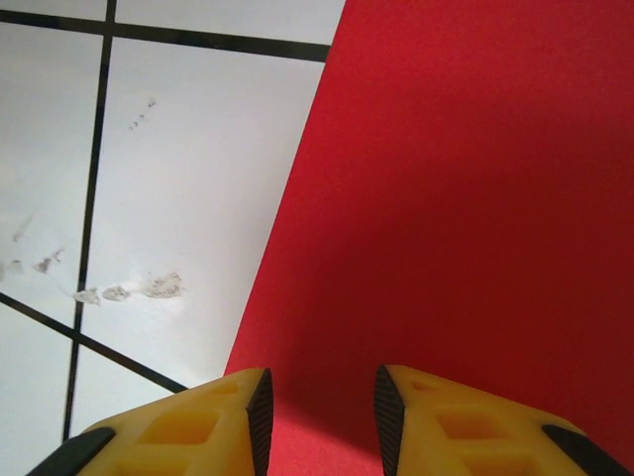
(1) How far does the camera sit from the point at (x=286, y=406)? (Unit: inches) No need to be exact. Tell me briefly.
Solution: Looks like 4 in.
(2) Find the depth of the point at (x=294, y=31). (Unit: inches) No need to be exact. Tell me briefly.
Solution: 4 in from the camera.
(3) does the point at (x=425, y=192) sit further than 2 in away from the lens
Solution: yes
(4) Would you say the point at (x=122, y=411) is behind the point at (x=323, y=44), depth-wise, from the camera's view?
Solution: yes
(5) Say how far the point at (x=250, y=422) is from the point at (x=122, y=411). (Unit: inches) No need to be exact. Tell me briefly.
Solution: Around 3 in.
